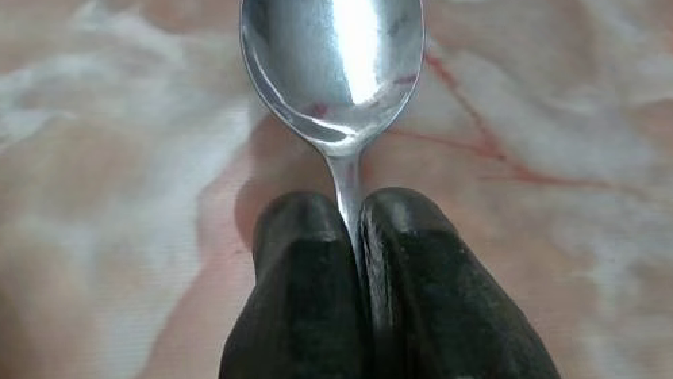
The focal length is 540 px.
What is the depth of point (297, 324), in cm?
6.3
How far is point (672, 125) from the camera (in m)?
0.180
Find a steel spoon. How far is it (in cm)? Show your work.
Pixel: (334, 25)
Opposite edges: (244, 56), (407, 100)
Span in pixels = √((407 - 244)² + (100 - 56)²) = 169 px
Physical span ≈ 3.8 cm
Depth = focal length × physical span / span in pixels = 540 × 3.8 / 169 = 12.1 cm
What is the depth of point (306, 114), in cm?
12.2
